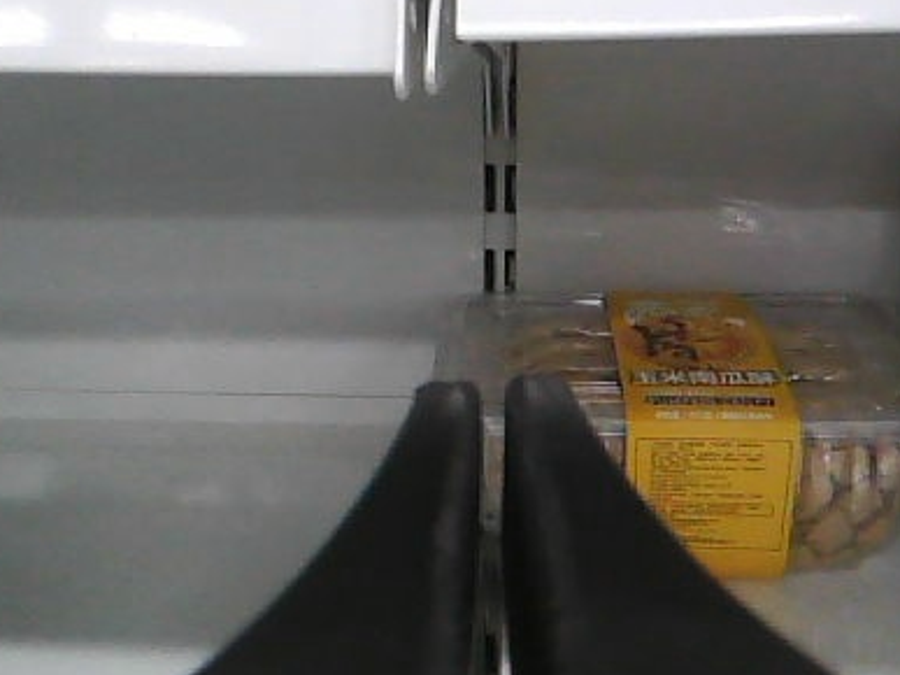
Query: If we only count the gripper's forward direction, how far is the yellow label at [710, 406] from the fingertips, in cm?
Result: 31.7 cm in the pointing direction.
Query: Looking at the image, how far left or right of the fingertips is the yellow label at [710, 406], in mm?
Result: Roughly 96 mm right for the yellow label at [710, 406].
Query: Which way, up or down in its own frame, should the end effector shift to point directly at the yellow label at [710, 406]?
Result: In the gripper's own frame, the vertical direction toward the yellow label at [710, 406] is down.
